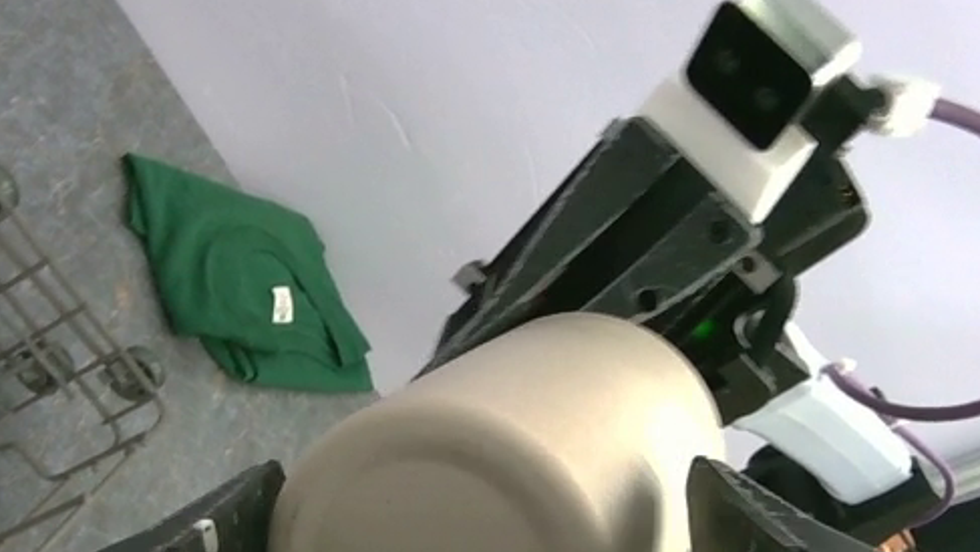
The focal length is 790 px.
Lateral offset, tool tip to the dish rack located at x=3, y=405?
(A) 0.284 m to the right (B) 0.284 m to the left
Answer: (B)
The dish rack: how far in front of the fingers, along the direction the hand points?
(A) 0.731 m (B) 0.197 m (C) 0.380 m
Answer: (B)
